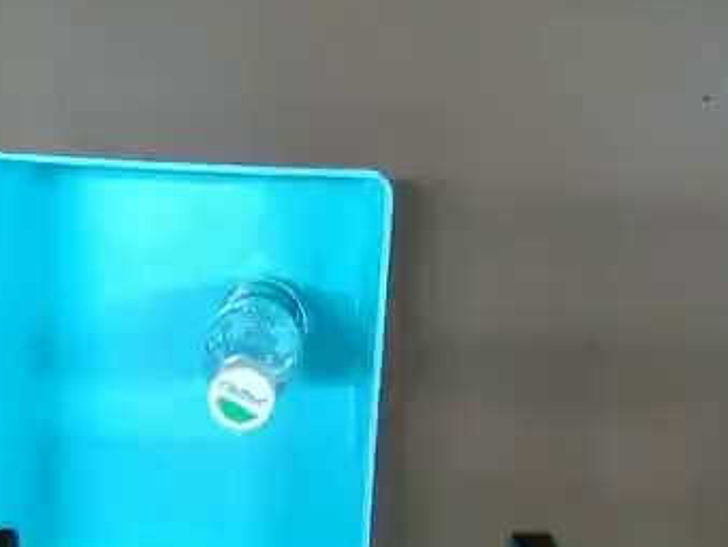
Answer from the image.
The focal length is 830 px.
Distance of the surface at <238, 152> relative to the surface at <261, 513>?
0.256m
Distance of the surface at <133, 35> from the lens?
0.534m
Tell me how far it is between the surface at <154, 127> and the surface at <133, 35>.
0.061m
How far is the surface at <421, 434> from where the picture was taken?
0.585m
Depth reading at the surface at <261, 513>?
0.589m
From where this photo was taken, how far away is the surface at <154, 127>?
0.543m
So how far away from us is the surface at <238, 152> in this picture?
0.549m
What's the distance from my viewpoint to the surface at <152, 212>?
0.551m
